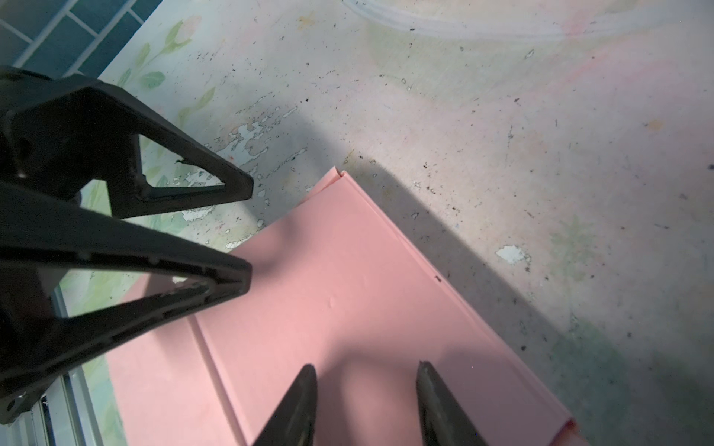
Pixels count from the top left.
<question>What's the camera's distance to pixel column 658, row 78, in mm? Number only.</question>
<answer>152</answer>
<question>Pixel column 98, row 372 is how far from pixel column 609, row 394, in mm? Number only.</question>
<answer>372</answer>
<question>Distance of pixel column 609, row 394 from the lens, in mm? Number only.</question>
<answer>121</answer>
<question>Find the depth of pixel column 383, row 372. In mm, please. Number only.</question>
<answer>99</answer>
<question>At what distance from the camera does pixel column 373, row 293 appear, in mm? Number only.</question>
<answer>113</answer>
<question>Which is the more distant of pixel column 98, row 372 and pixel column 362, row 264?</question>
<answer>pixel column 98, row 372</answer>
